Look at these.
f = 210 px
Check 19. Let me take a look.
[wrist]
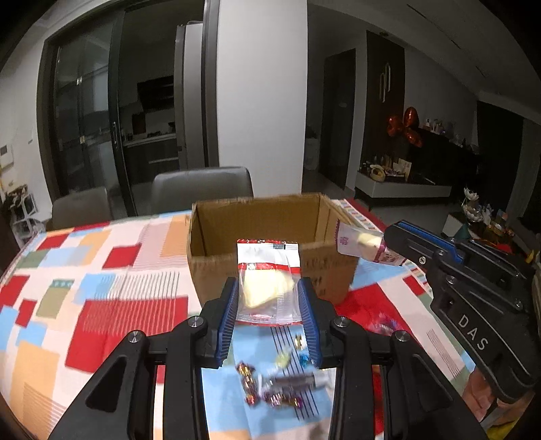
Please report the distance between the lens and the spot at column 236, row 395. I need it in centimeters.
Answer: 21
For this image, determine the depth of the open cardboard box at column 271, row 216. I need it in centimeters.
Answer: 37
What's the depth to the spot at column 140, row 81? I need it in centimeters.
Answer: 221
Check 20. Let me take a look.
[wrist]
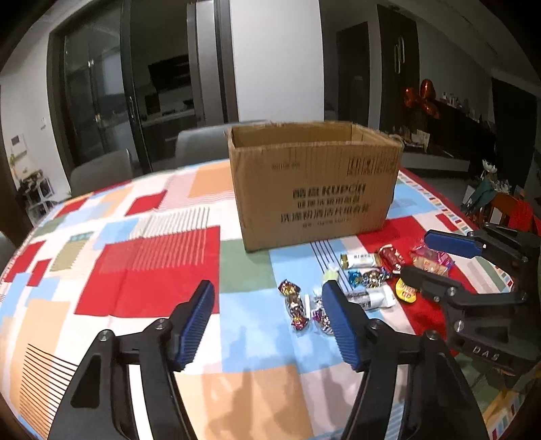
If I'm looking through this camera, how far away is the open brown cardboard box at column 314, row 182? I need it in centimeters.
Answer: 24
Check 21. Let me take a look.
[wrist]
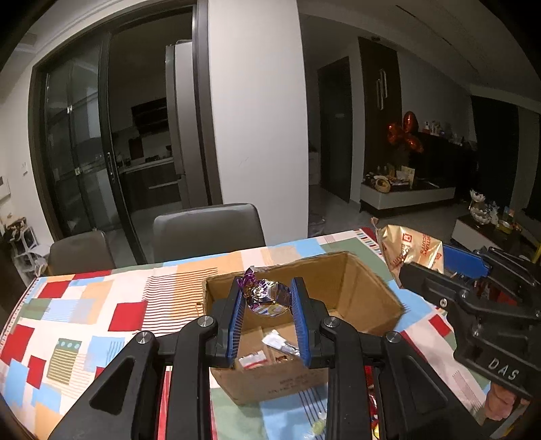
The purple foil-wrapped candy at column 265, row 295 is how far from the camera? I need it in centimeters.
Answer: 11
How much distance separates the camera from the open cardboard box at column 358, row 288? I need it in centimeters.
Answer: 30
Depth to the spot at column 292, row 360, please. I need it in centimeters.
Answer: 17
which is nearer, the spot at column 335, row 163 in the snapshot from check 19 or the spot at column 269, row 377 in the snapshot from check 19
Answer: spot at column 269, row 377 in the snapshot from check 19
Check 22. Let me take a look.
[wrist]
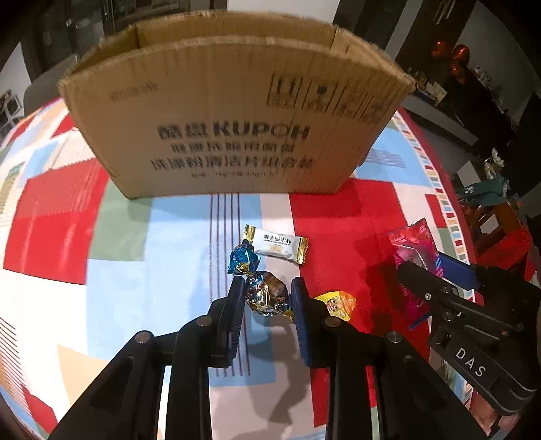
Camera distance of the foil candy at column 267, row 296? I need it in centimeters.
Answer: 11
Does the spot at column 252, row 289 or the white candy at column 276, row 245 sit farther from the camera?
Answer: white candy at column 276, row 245
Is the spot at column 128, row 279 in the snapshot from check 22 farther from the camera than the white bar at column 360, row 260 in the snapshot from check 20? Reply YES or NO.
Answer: NO
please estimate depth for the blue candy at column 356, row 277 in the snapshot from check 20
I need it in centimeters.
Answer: 24
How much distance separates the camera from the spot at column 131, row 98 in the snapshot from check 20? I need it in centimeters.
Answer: 101
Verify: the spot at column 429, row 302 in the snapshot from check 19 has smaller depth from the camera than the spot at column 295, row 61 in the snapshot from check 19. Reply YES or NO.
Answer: YES
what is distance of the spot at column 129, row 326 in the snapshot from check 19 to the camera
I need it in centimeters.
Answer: 28
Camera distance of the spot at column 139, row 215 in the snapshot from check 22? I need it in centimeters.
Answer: 18
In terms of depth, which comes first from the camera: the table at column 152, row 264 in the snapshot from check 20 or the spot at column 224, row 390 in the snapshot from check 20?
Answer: spot at column 224, row 390 in the snapshot from check 20
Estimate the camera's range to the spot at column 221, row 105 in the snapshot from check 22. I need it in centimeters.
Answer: 10
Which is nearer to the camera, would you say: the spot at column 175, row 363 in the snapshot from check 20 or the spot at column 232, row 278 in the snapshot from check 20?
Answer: spot at column 175, row 363 in the snapshot from check 20
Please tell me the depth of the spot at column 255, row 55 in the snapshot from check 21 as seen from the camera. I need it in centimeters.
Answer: 92
